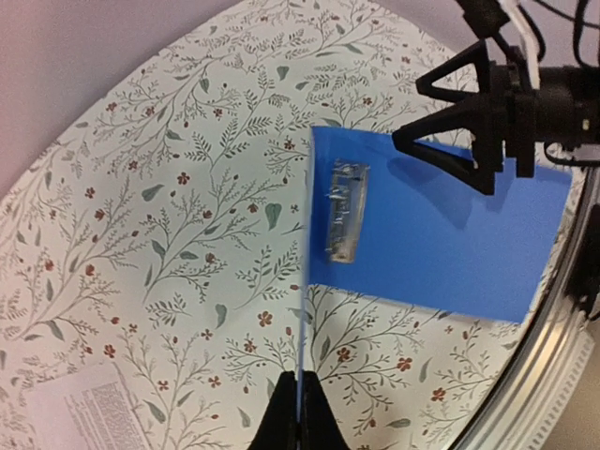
Query: The surface at (54, 240) and the surface at (169, 26): which is further from the camera?
(A) the surface at (169, 26) (B) the surface at (54, 240)
Result: A
Query: The surface at (37, 184) — depth?
(A) 19.5 cm (B) 37.9 cm
Result: B
Query: Distance from camera: which is greater, the surface at (417, 193) or the surface at (287, 123)?
(A) the surface at (287, 123) (B) the surface at (417, 193)
Result: A
Query: How far does the surface at (64, 381) lie from the point of view of this shot?
(A) 30.0 cm (B) 18.1 cm (C) 49.5 cm
Result: A
Query: What is the distance between the camera and the surface at (491, 19)?
(A) 6.9 cm (B) 14.3 cm
Result: B
Query: how far between the surface at (64, 381) and the surface at (417, 193)
(A) 21.6 cm (B) 46.5 cm
Result: B
